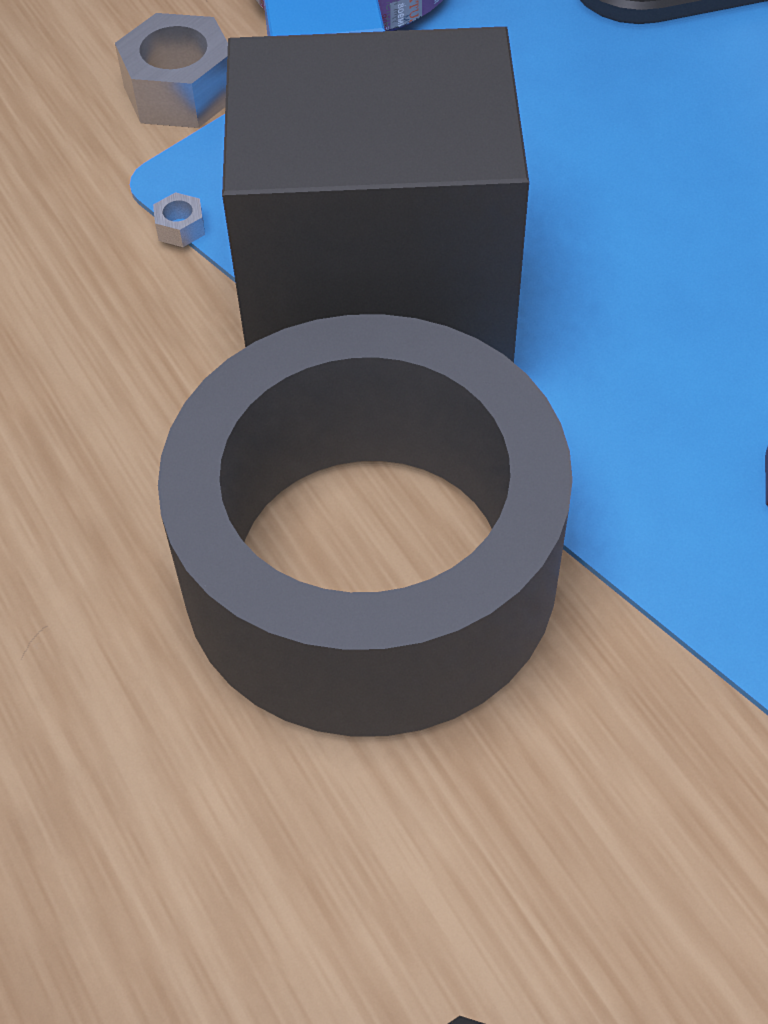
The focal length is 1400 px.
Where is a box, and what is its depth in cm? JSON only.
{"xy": [376, 179], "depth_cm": 37.2}
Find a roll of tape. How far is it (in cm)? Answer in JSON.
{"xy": [351, 416], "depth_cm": 40.9}
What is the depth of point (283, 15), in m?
0.489
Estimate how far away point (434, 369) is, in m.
0.385
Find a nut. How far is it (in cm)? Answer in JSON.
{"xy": [180, 87], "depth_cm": 50.4}
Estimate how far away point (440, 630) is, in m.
0.338
